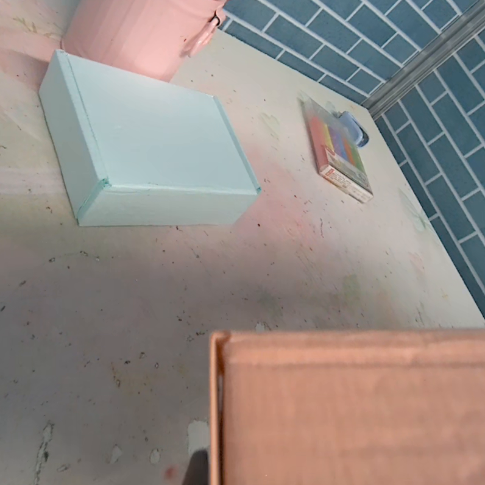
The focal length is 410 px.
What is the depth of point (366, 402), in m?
0.07
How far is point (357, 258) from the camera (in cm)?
50.4
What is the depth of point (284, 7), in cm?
63.9
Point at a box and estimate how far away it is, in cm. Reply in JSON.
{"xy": [154, 164], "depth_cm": 28.4}
